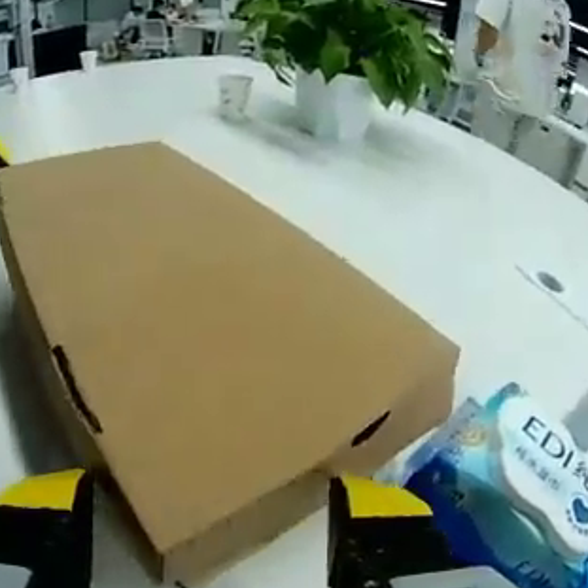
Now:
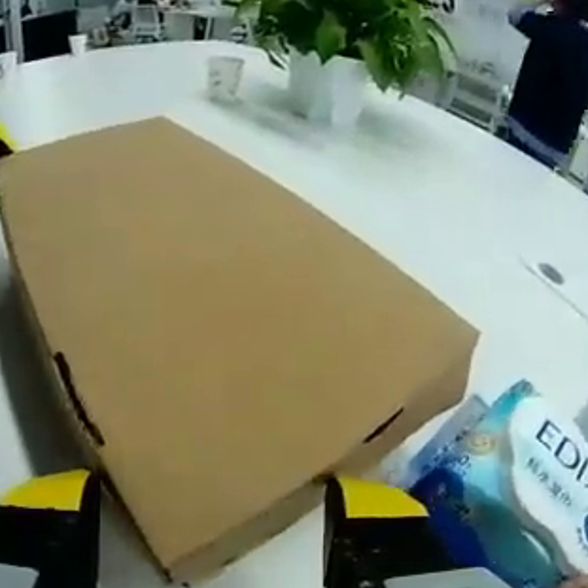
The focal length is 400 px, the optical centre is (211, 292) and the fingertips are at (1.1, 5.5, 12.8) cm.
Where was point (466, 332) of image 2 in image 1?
[447, 347]
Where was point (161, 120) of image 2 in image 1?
[157, 144]
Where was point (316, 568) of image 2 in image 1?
[321, 569]
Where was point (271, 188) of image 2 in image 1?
[259, 210]
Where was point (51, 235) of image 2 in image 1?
[53, 241]
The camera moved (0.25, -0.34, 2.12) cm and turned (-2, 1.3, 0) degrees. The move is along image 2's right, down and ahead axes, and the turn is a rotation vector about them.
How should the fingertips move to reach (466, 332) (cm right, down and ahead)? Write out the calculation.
In image 1: (447, 347)
Lens distortion: too large to triangulate
Depth by eye ≈ 13.6 cm
Right of the camera ≈ 10.1 cm
Down from the camera ≈ 1.6 cm
From the fingertips = (right, down, depth) − fingertips = (10.1, 1.6, 13.6) − (1.1, 5.5, 12.8) = (9.0, -3.9, 0.8) cm
Would the fingertips close on that exact spot? no
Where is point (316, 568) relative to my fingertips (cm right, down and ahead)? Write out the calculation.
In image 1: (321, 569)
Lens distortion: too large to triangulate
Depth by eye ≈ 15.3 cm
Right of the camera ≈ 5.0 cm
Down from the camera ≈ 13.1 cm
From the fingertips = (right, down, depth) − fingertips = (5.0, 13.1, 15.3) − (1.1, 5.5, 12.8) = (3.9, 7.6, 2.5) cm
Would the fingertips close on that exact spot? no
